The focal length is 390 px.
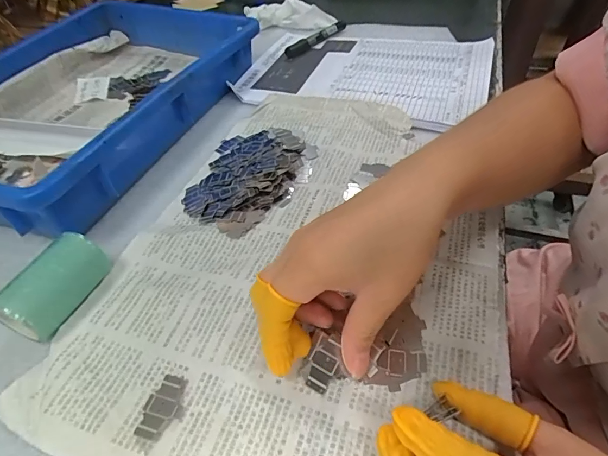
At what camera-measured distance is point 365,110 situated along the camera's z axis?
41.8 centimetres

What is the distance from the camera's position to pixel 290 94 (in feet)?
1.523

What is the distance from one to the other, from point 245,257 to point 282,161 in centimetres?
10.9

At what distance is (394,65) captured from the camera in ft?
1.639

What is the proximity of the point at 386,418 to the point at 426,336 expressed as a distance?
0.058 m

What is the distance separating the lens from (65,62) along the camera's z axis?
1.587 feet

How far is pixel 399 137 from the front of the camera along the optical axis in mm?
387

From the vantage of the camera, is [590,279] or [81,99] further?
[81,99]

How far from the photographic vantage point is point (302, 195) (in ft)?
1.118

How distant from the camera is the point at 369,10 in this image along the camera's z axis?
2.480ft

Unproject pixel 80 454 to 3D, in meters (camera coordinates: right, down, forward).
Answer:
(-0.118, 0.120, 0.207)

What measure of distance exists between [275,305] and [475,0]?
0.761 metres

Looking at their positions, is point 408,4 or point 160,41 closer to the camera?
point 160,41

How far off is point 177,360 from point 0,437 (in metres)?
0.097

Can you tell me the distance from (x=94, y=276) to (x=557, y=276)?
16.56 inches

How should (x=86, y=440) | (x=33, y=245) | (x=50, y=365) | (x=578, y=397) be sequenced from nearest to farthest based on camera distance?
1. (x=86, y=440)
2. (x=50, y=365)
3. (x=578, y=397)
4. (x=33, y=245)

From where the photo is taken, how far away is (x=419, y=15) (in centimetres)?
73.8

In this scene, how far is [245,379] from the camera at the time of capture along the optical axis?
0.756 feet

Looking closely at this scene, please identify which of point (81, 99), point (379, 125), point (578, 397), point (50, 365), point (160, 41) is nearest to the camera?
point (50, 365)

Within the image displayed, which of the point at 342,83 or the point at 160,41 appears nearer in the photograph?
the point at 342,83

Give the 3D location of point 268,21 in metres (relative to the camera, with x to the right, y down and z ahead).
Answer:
(-0.056, -0.326, 0.618)

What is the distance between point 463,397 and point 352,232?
0.104 m

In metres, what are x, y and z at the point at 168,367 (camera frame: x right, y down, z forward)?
(-0.084, 0.086, 0.240)
